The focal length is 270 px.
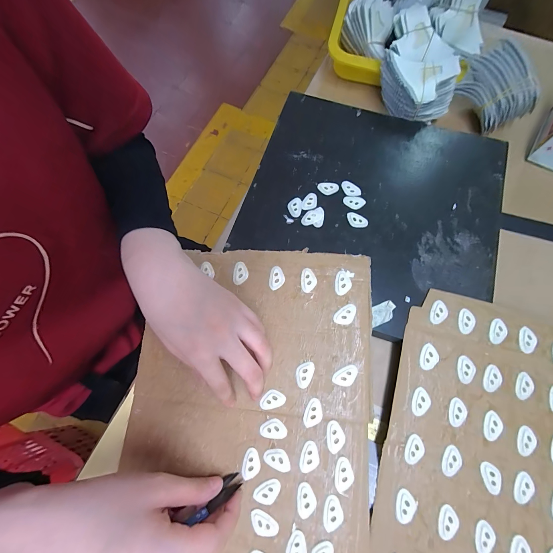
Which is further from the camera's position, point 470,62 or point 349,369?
point 470,62

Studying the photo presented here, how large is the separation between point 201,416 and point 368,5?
0.557 meters

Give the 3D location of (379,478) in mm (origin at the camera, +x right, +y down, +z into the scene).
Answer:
(97, 191, 251)

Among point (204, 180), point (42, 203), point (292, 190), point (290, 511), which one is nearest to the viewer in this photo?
point (42, 203)

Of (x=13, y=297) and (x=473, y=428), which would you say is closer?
(x=13, y=297)

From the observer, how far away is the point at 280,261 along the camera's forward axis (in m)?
0.297

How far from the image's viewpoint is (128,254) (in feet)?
0.752

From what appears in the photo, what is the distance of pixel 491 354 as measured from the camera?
273mm

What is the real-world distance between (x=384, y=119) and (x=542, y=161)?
0.217 meters

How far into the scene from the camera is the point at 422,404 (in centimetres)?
26.2

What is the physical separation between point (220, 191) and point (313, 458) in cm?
111.6

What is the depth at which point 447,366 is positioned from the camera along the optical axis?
272 millimetres

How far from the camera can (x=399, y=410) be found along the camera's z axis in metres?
0.265

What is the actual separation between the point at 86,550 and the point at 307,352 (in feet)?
0.687

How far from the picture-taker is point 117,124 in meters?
0.273

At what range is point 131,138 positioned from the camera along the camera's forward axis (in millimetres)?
289

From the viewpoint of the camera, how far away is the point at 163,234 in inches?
9.66

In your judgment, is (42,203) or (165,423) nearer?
(42,203)

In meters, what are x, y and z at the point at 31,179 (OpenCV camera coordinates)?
(-0.176, -0.070, 0.192)

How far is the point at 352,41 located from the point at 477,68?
181 mm

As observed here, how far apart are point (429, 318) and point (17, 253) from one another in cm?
37.3

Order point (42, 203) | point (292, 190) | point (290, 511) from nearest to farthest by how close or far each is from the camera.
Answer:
point (42, 203), point (290, 511), point (292, 190)

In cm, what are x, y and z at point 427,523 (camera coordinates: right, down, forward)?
(13.6, 22.2, 23.8)
